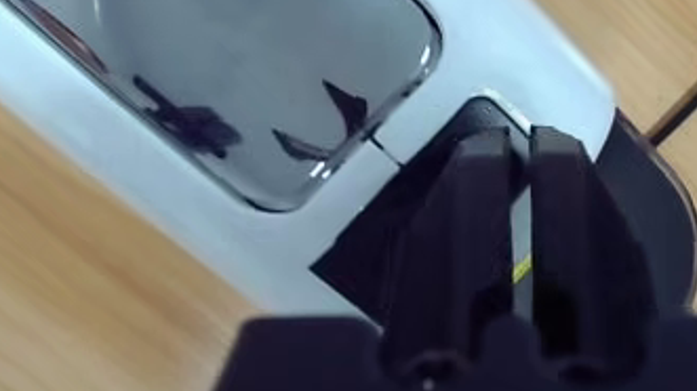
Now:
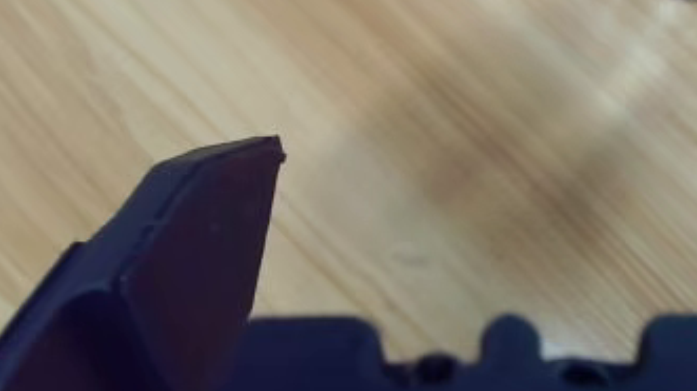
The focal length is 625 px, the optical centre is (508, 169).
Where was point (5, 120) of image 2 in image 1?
out of view
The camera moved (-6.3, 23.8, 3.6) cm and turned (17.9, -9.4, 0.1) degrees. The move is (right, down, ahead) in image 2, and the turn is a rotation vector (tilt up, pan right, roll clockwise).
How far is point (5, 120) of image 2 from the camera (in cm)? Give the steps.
Match in image 1: out of view, so can't triangulate
Depth ≈ 25.5 cm
